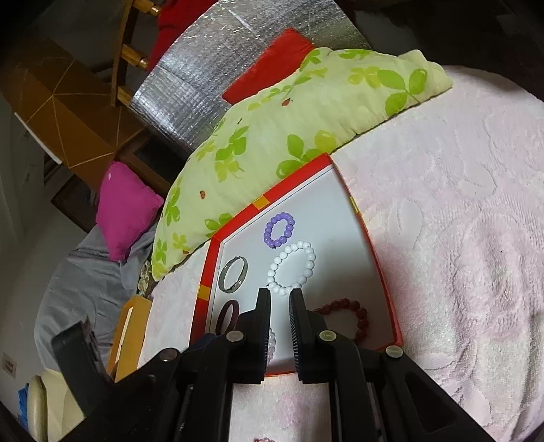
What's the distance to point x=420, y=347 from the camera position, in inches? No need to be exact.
roughly 4 inches
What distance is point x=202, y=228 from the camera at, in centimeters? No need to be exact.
roughly 47 centimeters
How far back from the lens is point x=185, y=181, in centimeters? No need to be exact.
roughly 50 centimeters
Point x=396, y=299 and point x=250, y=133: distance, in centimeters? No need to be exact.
roughly 36 centimeters
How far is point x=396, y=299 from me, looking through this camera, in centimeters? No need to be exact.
roughly 15 centimeters
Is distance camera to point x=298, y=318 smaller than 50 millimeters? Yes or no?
no
